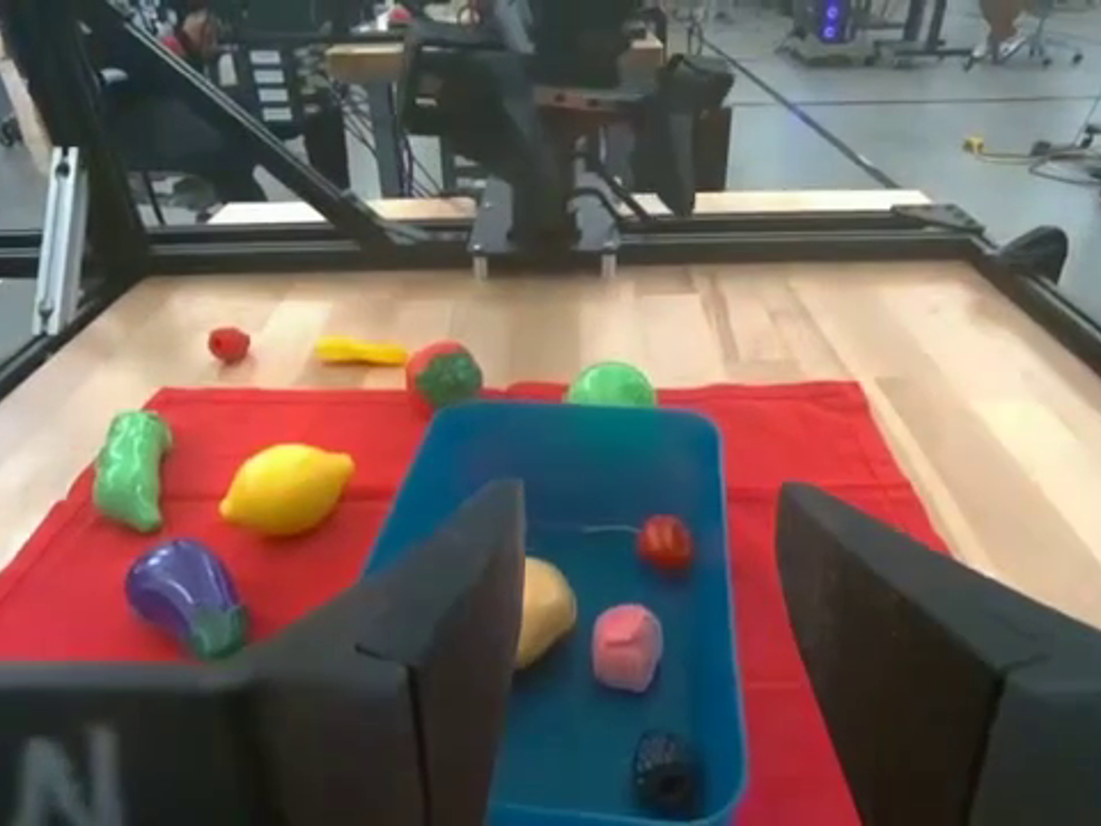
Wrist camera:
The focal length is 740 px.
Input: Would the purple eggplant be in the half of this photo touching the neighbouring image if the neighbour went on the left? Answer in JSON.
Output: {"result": "yes"}
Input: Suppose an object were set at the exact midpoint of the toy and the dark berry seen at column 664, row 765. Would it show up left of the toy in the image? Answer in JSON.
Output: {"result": "no"}
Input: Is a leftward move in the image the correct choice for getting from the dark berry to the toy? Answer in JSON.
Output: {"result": "yes"}
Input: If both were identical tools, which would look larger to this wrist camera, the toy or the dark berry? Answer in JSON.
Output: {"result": "the dark berry"}
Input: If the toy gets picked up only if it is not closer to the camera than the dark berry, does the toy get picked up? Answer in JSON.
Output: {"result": "yes"}
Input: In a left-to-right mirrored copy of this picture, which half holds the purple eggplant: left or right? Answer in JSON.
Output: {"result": "right"}
